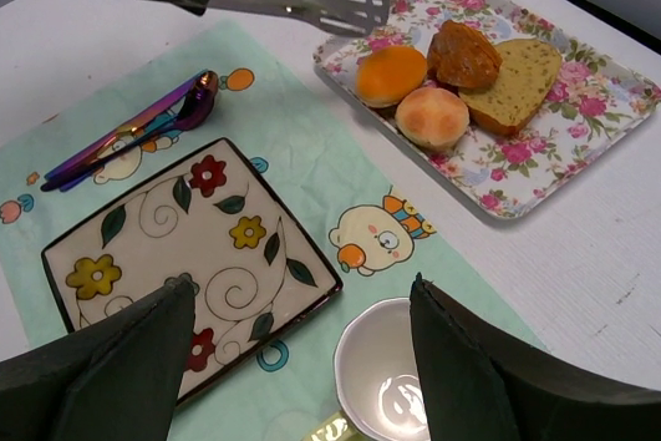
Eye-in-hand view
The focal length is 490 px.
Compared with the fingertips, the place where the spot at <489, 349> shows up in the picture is lower.
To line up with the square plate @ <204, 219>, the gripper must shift left.
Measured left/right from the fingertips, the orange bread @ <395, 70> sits 0.073 metres to the right.
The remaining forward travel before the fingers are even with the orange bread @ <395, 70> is 0.335 metres.
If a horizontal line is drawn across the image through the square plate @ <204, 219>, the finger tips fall below it.
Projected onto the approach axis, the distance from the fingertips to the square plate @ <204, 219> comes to 0.219 metres.
